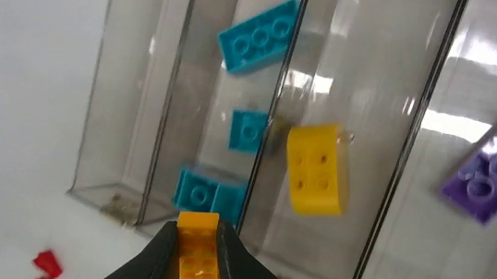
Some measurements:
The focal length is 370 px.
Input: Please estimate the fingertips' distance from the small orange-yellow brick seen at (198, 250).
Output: The fingertips are 0.4 inches from the small orange-yellow brick seen at (198, 250).
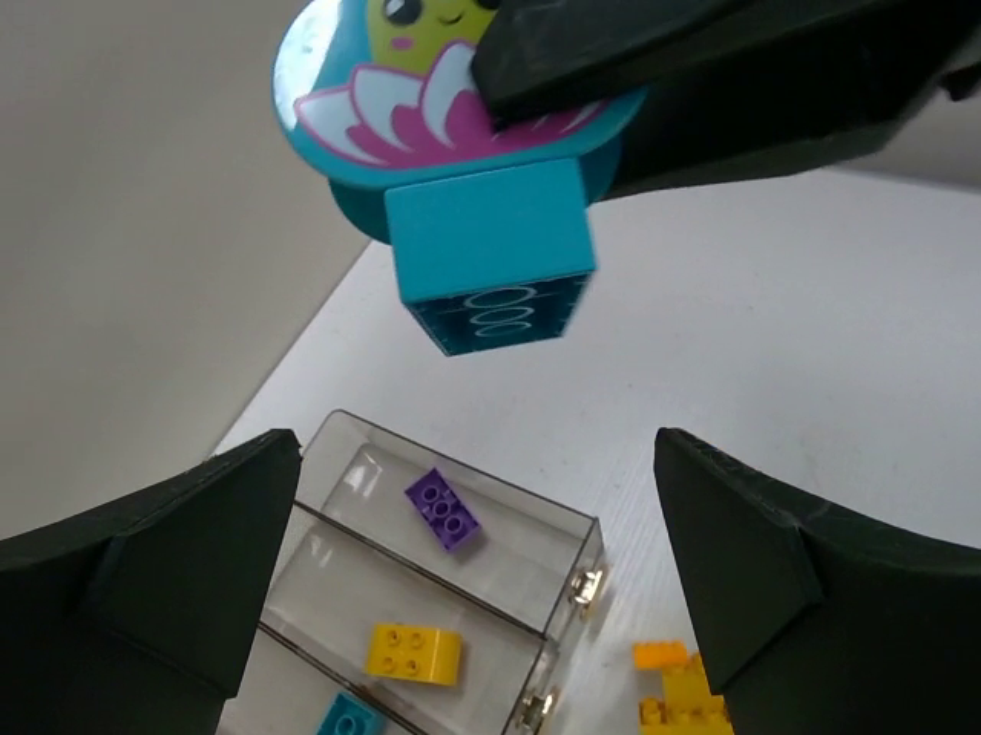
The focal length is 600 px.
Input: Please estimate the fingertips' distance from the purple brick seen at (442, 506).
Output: The fingertips are 12.6 inches from the purple brick seen at (442, 506).
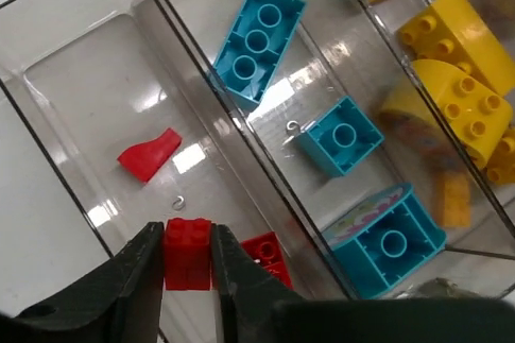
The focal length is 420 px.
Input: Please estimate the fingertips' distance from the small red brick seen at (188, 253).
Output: The fingertips are 0.6 inches from the small red brick seen at (188, 253).
